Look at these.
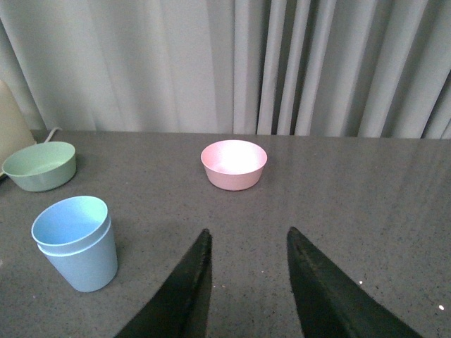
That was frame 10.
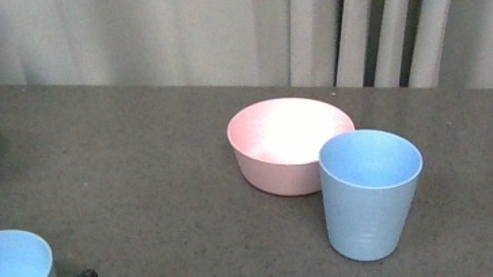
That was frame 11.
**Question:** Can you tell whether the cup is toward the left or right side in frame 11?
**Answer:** right

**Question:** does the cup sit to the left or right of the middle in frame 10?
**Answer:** left

